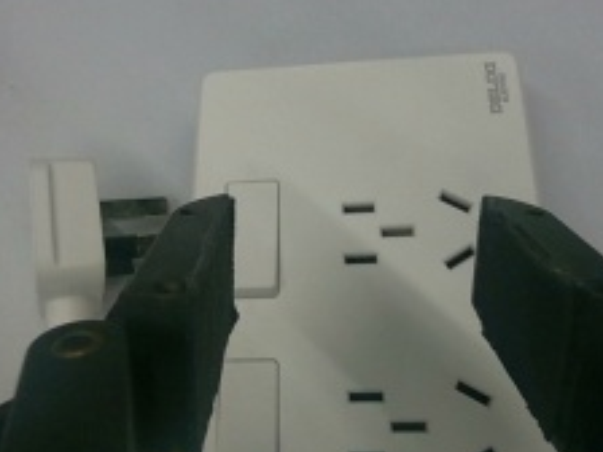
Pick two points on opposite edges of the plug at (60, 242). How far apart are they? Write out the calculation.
Physical span ≈ 1.4 cm
Edge pixels: (36, 244), (100, 240)
Apparent span = √((100 − 36)² + (244 − 240)²) = 64 px
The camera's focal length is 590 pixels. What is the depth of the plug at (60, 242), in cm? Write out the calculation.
Depth = focal length × physical span / apparent span = 590 × 1.4 / 64 = 12.9 cm
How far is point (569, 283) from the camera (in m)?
0.072
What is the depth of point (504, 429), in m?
0.122
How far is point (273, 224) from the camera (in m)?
0.141
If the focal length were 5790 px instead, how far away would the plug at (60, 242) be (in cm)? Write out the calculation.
Depth = focal length × physical span / apparent span = 5790 × 1.4 / 64 = 126.7 cm
